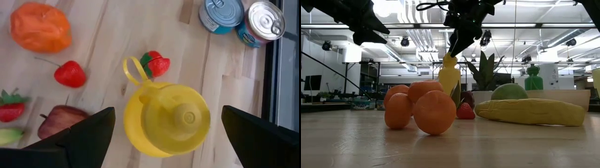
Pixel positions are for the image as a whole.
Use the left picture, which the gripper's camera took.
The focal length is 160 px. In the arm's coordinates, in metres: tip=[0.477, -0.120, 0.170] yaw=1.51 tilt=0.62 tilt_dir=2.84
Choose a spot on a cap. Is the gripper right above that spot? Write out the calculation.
Cap: at (182, 116)
Going straight down, the gripper lands at: (173, 115)
Gap right in the picture ~ 0.000 m
Gap up in the picture ~ -0.002 m
Picture right, in the arm's axes = (cos(yaw), sin(yaw)) = (cos(1.51), sin(1.51)) = (0.061, 0.998)
Picture up, in the arm's axes = (-sin(yaw), cos(yaw)) = (-0.998, 0.061)
Move = gap right * picture right + gap up * picture up = 0.000 * (0.061, 0.998) + (-0.002) * (-0.998, 0.061) = (0.002, 0.000) m
Target = tip + move = (0.477, -0.120) + (0.002, 0.000) = (0.479, -0.120) m
Length of the move = sqrt(0.002**2 + 0.000**2) = 0.002 m
Lined up (within 0.02 m)? 0.002 < 0.02, so yes
